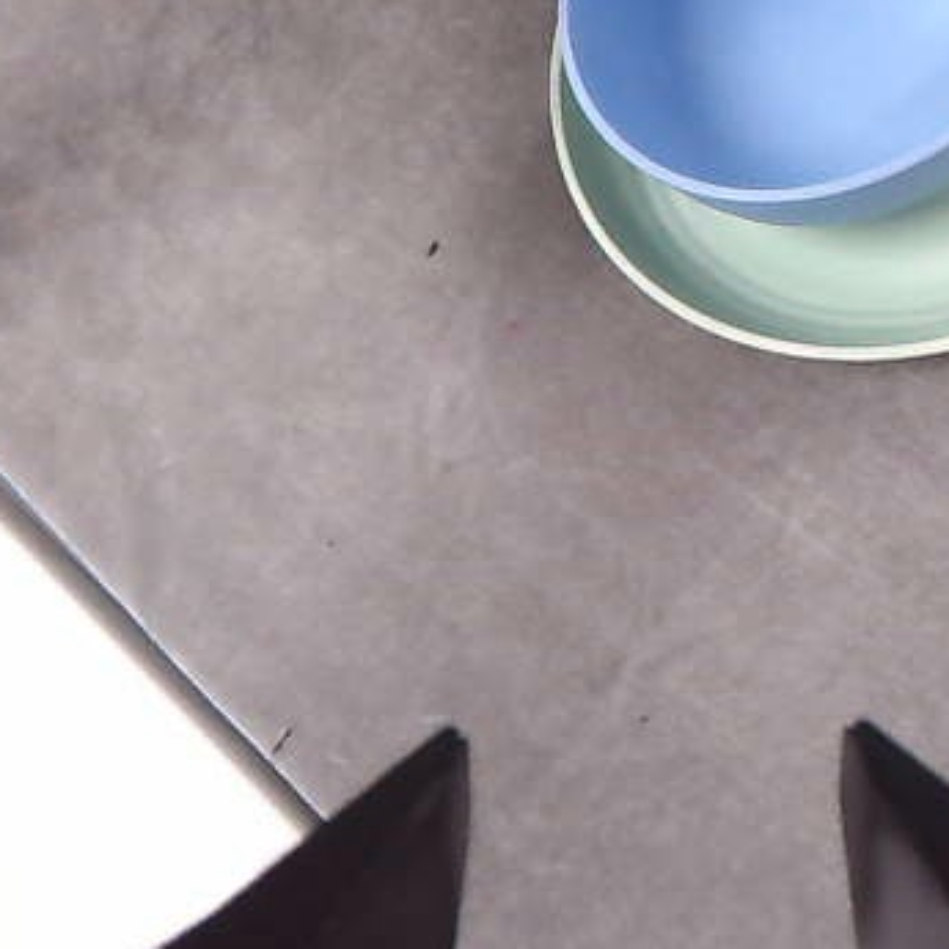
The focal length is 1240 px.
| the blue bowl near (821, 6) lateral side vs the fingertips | Right. |
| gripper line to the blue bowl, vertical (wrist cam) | 6.7 centimeters up. |
